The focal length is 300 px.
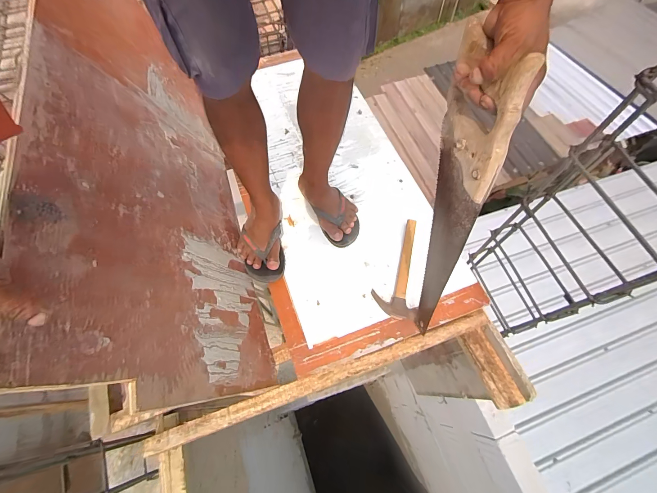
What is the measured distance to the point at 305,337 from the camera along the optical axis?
0.688m

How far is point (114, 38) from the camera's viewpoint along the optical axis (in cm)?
67.3

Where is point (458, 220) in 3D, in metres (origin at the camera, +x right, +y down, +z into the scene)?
(0.193, -0.039, 0.450)

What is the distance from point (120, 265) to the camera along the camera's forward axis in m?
0.431

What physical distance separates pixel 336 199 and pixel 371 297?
0.259m

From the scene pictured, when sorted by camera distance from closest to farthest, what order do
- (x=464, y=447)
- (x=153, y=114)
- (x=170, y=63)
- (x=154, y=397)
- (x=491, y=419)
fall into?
1. (x=154, y=397)
2. (x=153, y=114)
3. (x=170, y=63)
4. (x=491, y=419)
5. (x=464, y=447)

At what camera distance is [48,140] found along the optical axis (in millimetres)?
409

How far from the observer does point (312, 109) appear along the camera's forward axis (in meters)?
0.572

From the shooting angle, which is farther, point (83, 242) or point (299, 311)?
point (299, 311)

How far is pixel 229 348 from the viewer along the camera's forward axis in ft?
1.855

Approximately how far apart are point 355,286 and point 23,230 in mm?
582

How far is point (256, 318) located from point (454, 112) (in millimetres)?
554

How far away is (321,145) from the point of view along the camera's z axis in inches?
25.13

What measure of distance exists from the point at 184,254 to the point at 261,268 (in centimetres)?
20.9

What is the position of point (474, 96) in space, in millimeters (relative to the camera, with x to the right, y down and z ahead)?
(167, -171, 348)

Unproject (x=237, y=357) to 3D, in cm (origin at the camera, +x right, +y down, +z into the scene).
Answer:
(-17.1, 21.1, 57.6)

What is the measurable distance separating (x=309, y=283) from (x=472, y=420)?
2.743 feet

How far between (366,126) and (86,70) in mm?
682

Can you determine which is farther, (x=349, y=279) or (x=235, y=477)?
(x=235, y=477)

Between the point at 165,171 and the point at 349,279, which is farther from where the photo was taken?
the point at 349,279

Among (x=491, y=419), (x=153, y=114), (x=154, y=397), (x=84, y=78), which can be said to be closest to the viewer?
(x=154, y=397)

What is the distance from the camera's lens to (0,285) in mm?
266

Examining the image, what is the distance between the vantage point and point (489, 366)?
72.0 cm
